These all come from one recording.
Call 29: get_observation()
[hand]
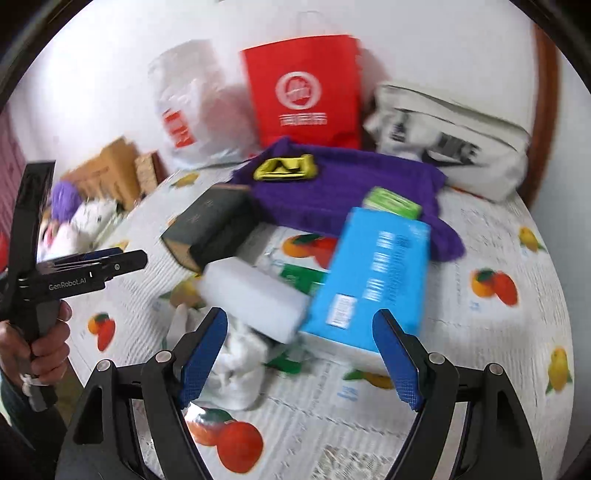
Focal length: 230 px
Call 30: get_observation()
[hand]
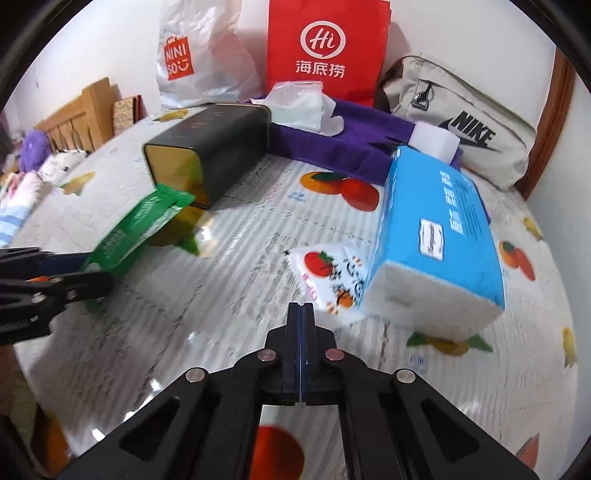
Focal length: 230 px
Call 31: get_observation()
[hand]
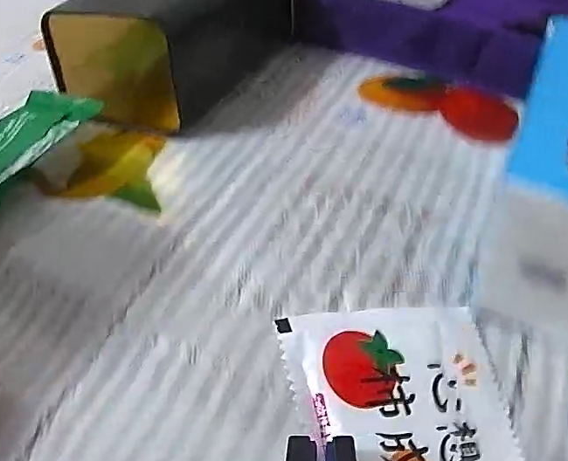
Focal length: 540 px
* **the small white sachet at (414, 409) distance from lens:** 0.14 metres.
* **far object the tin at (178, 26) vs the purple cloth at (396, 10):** The purple cloth.
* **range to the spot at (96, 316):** 0.17 metres.
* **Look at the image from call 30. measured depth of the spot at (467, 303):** 0.10 metres.
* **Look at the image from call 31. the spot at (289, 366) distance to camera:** 0.15 metres.
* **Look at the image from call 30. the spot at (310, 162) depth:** 0.25 metres.
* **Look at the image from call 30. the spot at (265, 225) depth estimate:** 0.18 metres.
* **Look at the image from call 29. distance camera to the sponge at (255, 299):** 0.16 metres.
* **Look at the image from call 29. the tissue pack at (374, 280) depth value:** 0.17 metres.
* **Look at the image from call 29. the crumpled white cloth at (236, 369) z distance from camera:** 0.16 metres.
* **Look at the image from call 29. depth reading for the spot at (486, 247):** 0.25 metres.
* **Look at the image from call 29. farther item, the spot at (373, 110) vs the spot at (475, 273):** The spot at (373, 110).
